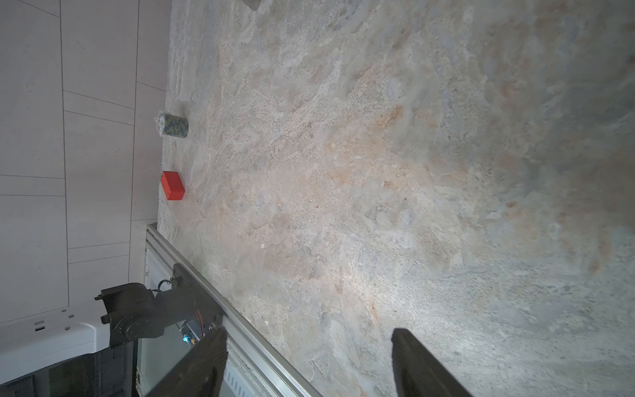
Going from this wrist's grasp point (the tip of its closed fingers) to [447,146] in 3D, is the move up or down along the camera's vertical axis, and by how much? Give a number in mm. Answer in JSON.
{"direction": "up", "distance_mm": 101}

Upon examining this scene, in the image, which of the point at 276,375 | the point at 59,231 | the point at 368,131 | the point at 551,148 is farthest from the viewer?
the point at 59,231

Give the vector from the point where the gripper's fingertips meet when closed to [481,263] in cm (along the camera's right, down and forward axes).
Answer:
(13.9, -1.1, 8.3)

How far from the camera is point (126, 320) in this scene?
35.4cm

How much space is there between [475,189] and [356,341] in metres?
0.19

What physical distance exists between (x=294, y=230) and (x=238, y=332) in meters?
0.22

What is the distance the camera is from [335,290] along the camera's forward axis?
0.870 feet

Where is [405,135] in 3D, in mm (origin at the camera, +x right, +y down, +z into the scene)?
(93, -65, 209)

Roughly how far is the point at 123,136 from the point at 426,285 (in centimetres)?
72.9

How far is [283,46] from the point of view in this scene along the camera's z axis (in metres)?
0.30

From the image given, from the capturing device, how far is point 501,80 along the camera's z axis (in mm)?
166

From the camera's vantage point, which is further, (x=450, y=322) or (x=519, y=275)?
(x=450, y=322)

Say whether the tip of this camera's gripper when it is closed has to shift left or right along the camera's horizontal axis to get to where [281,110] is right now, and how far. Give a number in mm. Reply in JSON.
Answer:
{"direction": "left", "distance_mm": 36}

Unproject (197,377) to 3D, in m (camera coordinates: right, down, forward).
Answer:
(-0.033, 0.048, 0.067)

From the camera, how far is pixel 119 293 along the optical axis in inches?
14.91

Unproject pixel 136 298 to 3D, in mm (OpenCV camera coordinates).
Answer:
(-292, 142, 382)

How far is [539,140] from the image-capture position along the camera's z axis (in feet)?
0.51

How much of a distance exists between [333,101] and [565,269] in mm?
237

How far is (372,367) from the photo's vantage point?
0.24 metres

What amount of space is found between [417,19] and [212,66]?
1.204ft

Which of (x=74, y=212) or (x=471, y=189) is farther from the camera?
(x=74, y=212)

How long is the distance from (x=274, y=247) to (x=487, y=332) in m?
0.25

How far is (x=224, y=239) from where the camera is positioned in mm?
414

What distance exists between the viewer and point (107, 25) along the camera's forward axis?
497 millimetres

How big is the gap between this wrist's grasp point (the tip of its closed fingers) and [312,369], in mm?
244

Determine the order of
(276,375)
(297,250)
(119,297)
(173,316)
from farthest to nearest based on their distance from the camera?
(173,316) > (119,297) > (276,375) > (297,250)

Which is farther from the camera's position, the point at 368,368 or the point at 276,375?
the point at 276,375
